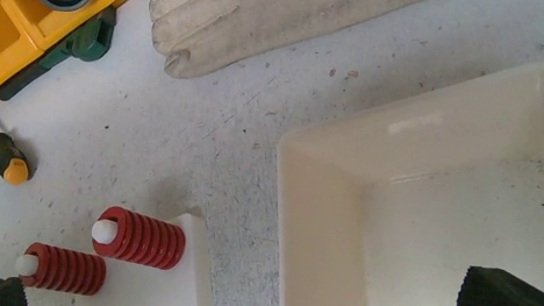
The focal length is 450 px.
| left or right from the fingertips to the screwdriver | Left |
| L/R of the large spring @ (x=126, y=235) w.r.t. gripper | Left |
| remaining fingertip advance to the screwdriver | 13 inches |
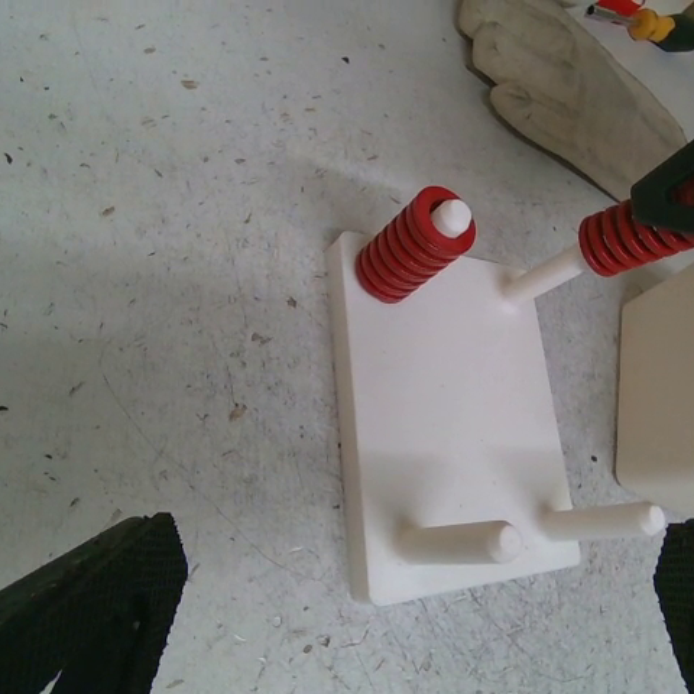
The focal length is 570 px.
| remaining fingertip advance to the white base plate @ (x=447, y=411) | 6 inches |
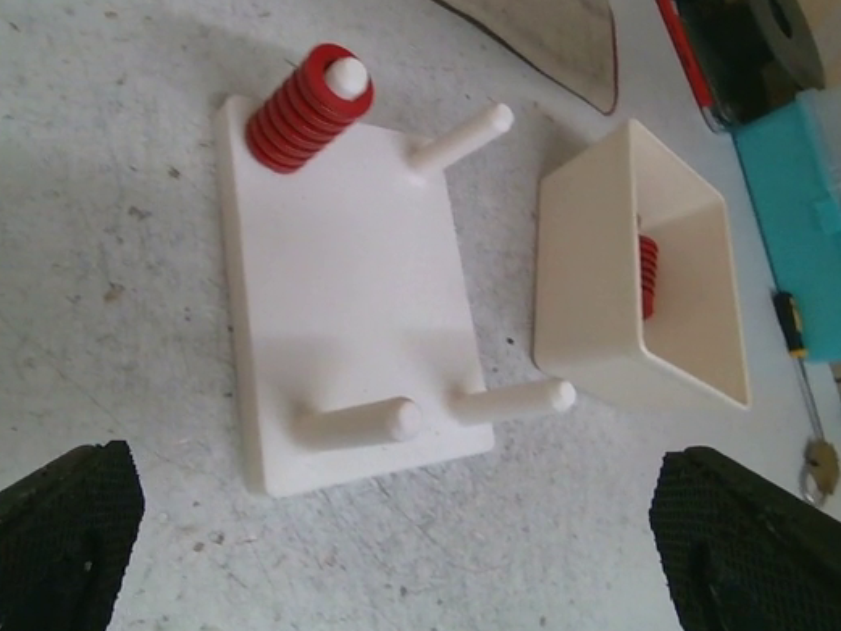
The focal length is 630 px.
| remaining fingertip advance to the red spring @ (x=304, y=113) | 6 inches |
